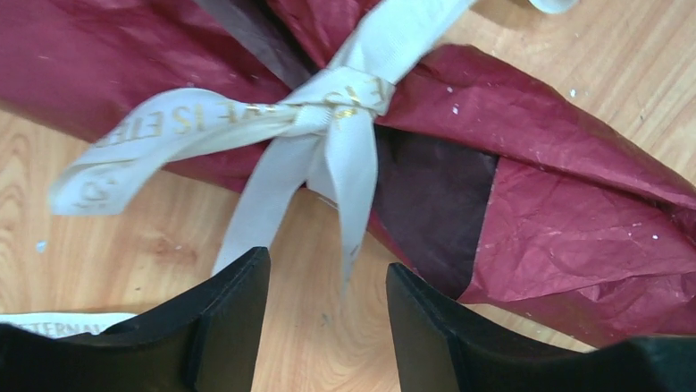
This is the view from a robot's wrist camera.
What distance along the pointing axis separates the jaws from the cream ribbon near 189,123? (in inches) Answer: roughly 1.0in
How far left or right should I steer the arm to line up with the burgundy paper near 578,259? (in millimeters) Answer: right: 85mm
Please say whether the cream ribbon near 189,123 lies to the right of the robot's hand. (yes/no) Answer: no
